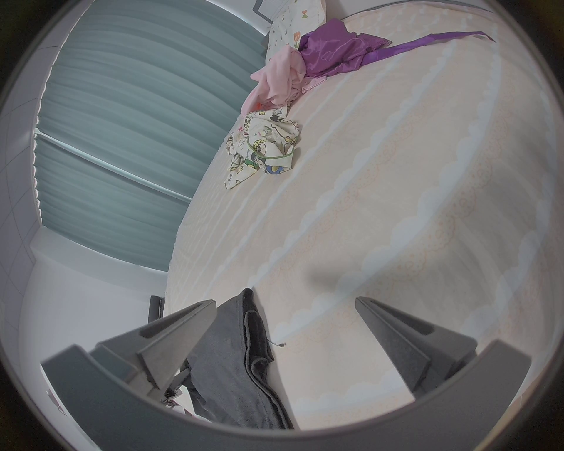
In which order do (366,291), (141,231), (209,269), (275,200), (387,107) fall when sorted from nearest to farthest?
(366,291) < (387,107) < (275,200) < (209,269) < (141,231)

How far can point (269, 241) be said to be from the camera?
7.83 inches

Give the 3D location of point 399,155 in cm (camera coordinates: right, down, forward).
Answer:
(10.2, -6.1, 10.4)

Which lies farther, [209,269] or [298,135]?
[209,269]

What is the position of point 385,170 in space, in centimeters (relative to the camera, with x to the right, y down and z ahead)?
(8.9, -4.8, 11.1)

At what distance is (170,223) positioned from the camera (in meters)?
1.682

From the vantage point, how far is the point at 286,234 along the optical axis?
0.180 metres

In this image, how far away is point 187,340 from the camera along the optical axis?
0.191ft

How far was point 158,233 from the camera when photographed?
5.582 ft

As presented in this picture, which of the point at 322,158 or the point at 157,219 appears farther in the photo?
the point at 157,219

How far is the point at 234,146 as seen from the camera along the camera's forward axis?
315 millimetres

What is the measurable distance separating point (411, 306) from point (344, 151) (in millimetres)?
157

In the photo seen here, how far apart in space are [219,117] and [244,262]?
4.891ft

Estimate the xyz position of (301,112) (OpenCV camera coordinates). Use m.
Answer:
(0.040, -0.226, 0.259)

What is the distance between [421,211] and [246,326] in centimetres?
19.7

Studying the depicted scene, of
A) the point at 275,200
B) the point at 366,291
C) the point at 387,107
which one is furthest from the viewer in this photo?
the point at 275,200

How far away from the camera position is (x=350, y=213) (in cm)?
12.7

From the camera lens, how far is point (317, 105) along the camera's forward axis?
0.225 m

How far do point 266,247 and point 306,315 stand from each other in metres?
0.102

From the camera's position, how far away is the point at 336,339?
98 millimetres

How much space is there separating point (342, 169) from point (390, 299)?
0.413 feet

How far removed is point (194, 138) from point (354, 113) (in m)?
1.544

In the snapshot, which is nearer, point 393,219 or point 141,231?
point 393,219
